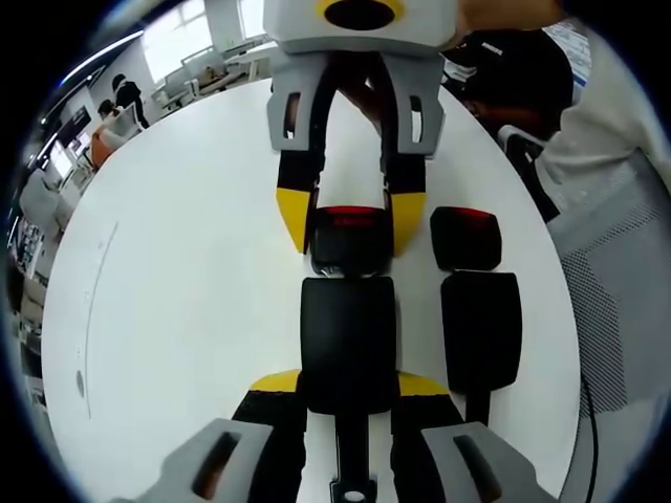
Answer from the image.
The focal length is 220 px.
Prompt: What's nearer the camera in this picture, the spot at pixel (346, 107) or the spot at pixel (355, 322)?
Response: the spot at pixel (355, 322)

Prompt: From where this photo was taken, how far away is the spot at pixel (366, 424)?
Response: 9.0 cm

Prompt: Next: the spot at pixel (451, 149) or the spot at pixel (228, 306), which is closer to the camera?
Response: the spot at pixel (228, 306)

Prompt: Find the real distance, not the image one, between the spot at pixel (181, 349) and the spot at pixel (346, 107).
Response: 34.3 cm

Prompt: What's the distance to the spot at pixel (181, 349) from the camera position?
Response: 12.5 cm

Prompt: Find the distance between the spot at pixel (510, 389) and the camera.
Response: 10.9 cm

